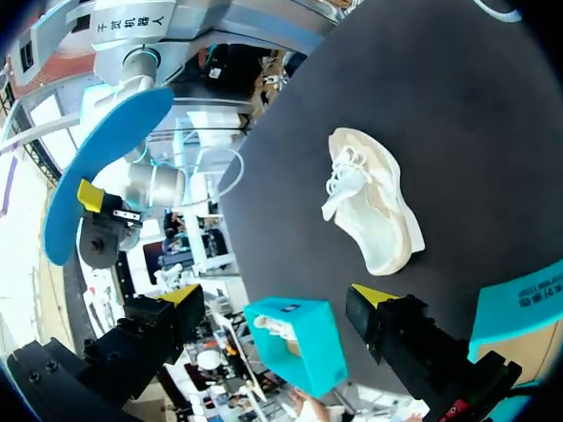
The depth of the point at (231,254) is 208 cm.
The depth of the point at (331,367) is 46 cm.
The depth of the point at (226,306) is 235 cm.
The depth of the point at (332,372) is 45 cm.
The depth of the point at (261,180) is 73 cm.
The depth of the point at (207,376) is 376 cm.
